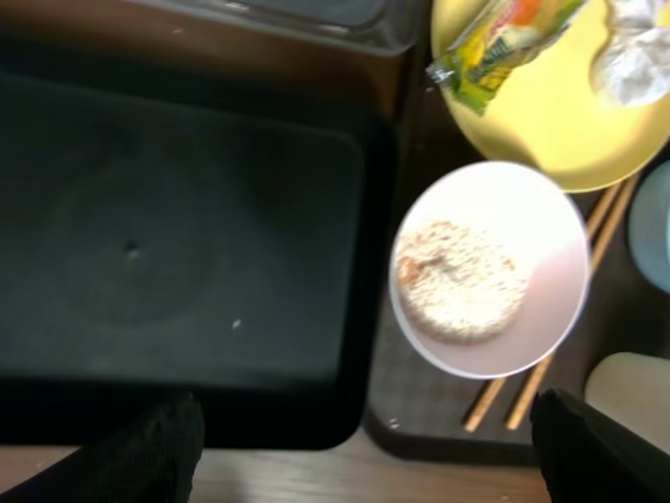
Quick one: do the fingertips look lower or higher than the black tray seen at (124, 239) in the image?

lower

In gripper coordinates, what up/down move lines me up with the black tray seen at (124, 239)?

1.2 in down

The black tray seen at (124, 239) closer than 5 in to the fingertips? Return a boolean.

false

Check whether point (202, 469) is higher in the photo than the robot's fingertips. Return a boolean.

false

